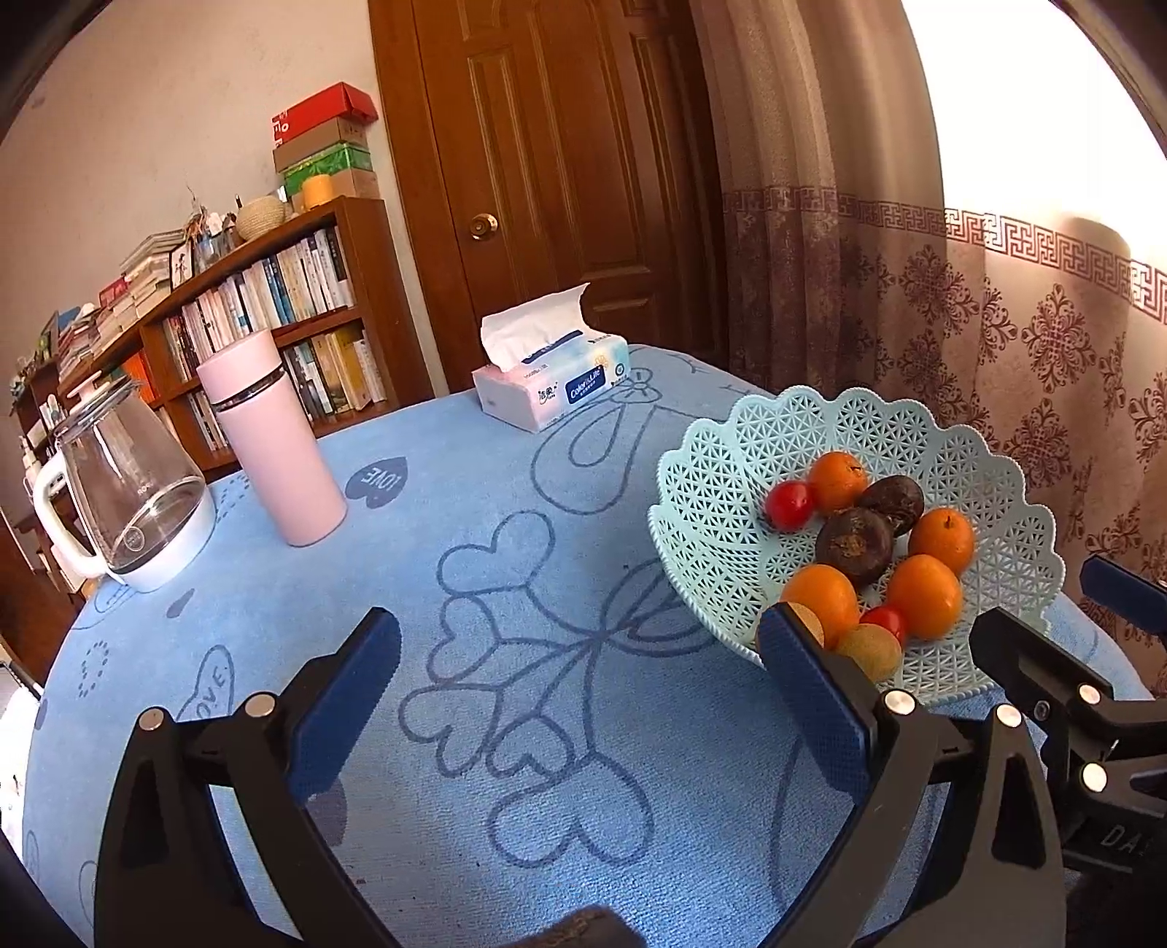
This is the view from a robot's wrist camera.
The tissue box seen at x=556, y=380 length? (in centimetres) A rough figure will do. 15cm, roughly.
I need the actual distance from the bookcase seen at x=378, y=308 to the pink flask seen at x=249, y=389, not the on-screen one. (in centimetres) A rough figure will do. Roughly 82cm.
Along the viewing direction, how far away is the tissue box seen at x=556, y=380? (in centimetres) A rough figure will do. Roughly 38cm from the viewpoint.
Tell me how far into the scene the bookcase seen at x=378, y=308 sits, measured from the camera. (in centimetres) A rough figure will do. It's about 94cm away.
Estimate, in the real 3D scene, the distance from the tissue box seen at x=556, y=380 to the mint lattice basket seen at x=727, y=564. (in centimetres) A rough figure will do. Just about 23cm.
